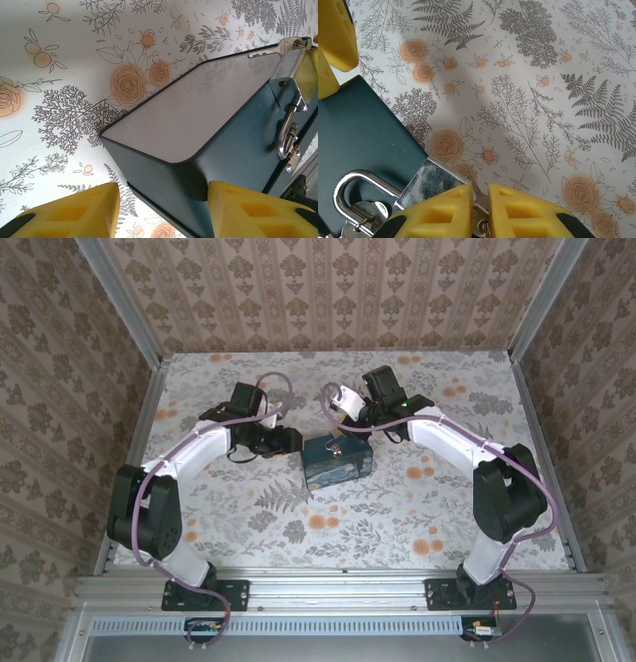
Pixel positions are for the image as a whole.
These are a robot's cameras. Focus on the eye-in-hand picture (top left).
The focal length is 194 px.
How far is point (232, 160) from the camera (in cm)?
10.3
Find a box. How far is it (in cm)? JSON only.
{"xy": [198, 109], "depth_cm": 12.7}
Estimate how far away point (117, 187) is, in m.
0.093
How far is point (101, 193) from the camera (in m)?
0.078
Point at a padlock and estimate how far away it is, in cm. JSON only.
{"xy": [287, 63], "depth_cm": 11.5}
